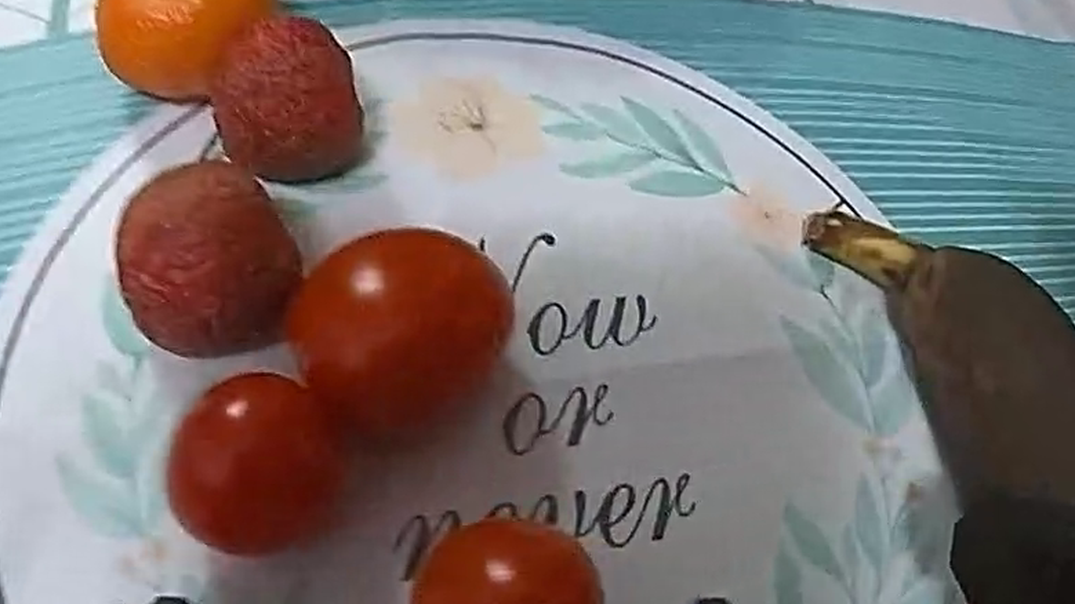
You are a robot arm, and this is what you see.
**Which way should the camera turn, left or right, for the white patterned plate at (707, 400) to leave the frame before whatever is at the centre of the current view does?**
left

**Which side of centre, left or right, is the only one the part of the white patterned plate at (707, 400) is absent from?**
left

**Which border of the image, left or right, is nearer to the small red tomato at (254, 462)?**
left

